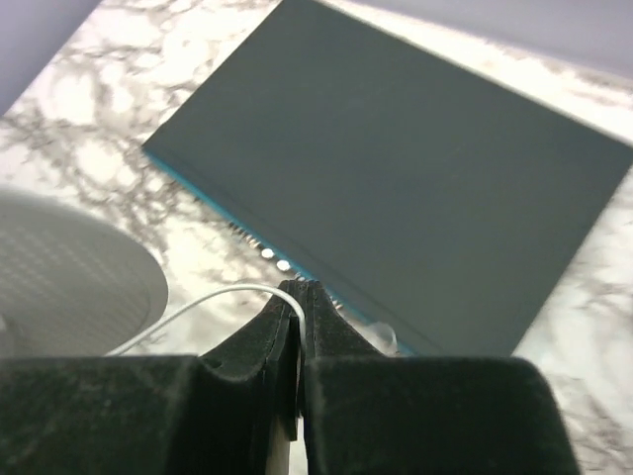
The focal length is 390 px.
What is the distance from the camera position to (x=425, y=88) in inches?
16.60

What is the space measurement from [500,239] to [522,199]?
0.047m

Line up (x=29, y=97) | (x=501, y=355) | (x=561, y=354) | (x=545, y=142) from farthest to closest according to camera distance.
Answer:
1. (x=29, y=97)
2. (x=545, y=142)
3. (x=561, y=354)
4. (x=501, y=355)

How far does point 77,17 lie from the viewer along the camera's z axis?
0.633 metres

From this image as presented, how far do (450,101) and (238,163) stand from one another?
0.237 metres

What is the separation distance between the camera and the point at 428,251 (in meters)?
0.363

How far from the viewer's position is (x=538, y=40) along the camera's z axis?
1.501 feet

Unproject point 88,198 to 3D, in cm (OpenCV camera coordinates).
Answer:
(-29.6, -5.3, 49.3)

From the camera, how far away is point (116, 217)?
47.8 cm

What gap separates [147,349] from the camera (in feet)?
1.363

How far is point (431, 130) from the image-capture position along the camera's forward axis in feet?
1.326

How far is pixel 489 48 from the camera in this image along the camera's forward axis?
481 millimetres

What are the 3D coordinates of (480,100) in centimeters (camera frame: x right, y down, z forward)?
(17.0, -14.7, 40.7)

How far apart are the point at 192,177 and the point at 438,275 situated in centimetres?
27.9

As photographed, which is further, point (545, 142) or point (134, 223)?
point (134, 223)

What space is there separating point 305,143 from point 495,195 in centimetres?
20.0

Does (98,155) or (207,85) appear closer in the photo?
(207,85)
